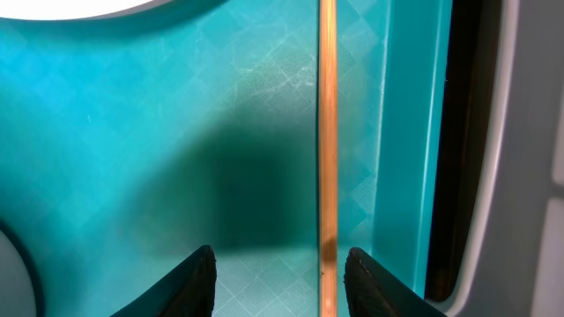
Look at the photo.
[INFO] wrist frame vert delta from the gripper's centerline to the chopstick @ 328,132 (centimetres; positive means up): 3.3
[INFO] remaining stroke from the jaw tips to the chopstick @ 328,132 (centimetres): 3.6
[INFO] the chopstick @ 328,132 side relative to gripper (left/right): right
